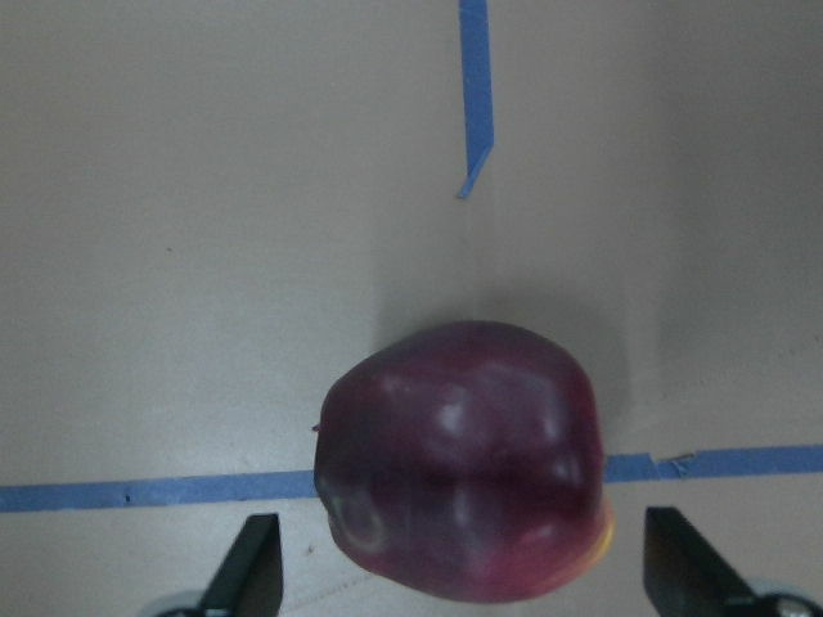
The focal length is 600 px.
The gap from the gripper tips to the dark maroon apple is around 2.3 cm.
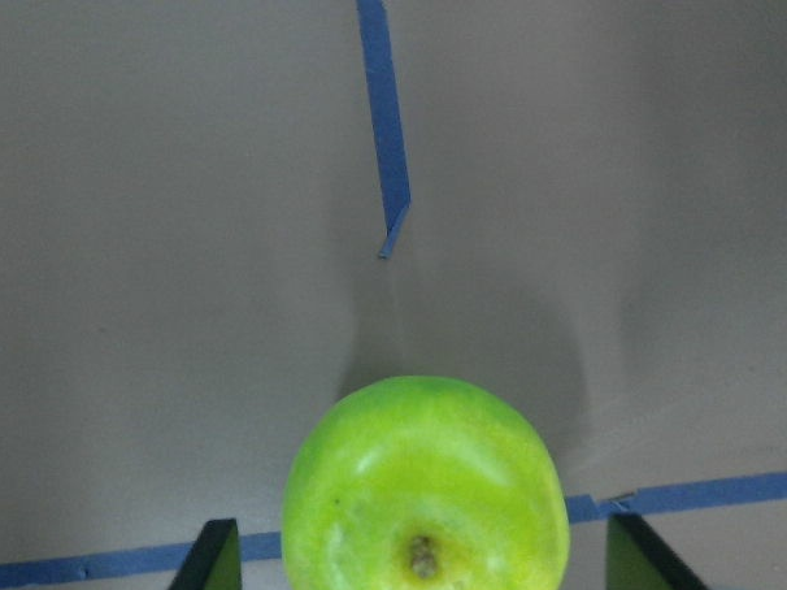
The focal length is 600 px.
The gap from the gripper tips to the lime green apple is around 0.8 cm.
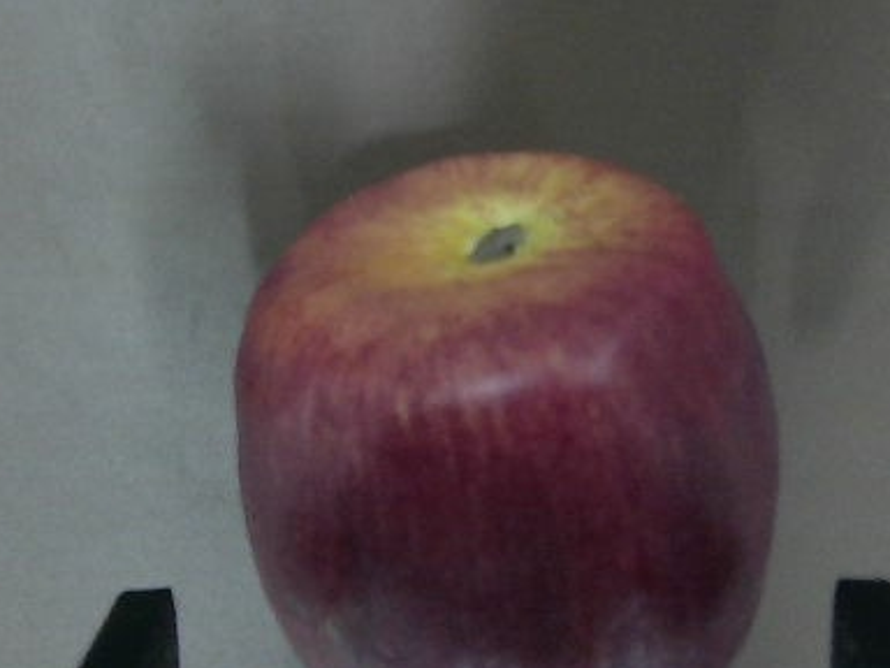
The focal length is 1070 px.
The gap from the gripper tips to the streaky red apple is around 5.3 cm.
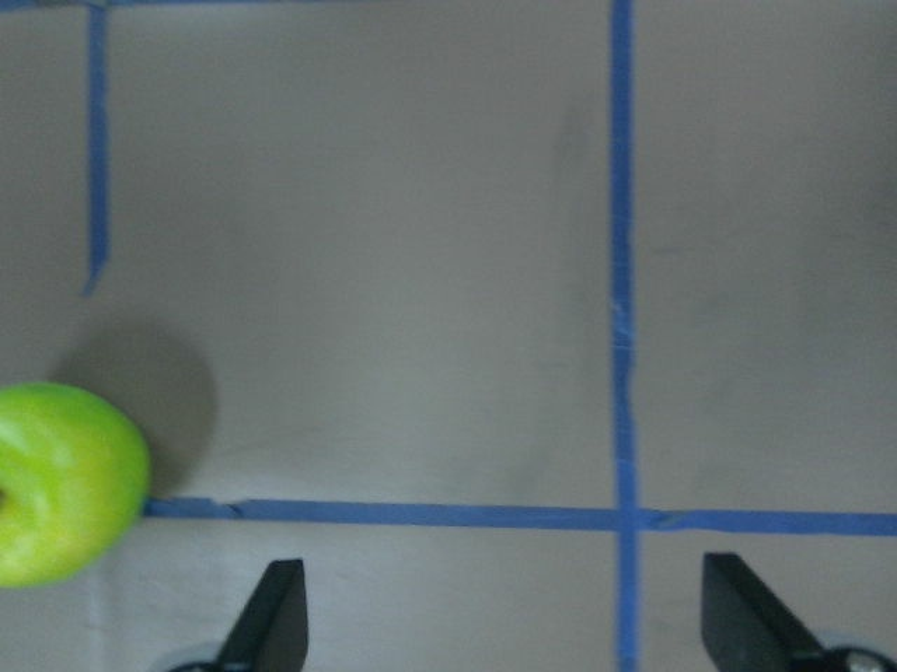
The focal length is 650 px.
The gap from the gripper tips to the lime green apple is around 18.3 cm.
